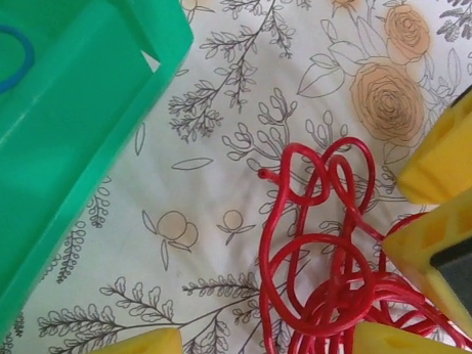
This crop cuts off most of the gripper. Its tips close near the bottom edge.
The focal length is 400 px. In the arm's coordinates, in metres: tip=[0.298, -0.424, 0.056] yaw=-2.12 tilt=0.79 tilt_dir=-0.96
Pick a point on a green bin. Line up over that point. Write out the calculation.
Green bin: at (17, 160)
Spot straight below the gripper: (223, 334)
Error right in the picture ≈ -0.054 m
Error up in the picture ≈ 0.036 m
Picture right, in the arm's axes = (cos(yaw), sin(yaw)) = (cos(-2.12), sin(-2.12)) = (-0.522, -0.853)
Picture up, in the arm's axes = (-sin(yaw), cos(yaw)) = (0.853, -0.522)
Move = error right × picture right + error up × picture up = -0.054 × (-0.522, -0.853) + 0.036 × (0.853, -0.522) = (0.059, 0.027) m
New position = tip + move = (0.298, -0.424) + (0.059, 0.027) = (0.357, -0.397) m
Length of the move = √(0.059² + 0.027²) = 0.065 m
Lined up before the move (within 0.02 m)? 0.065 ≥ 0.02, so no
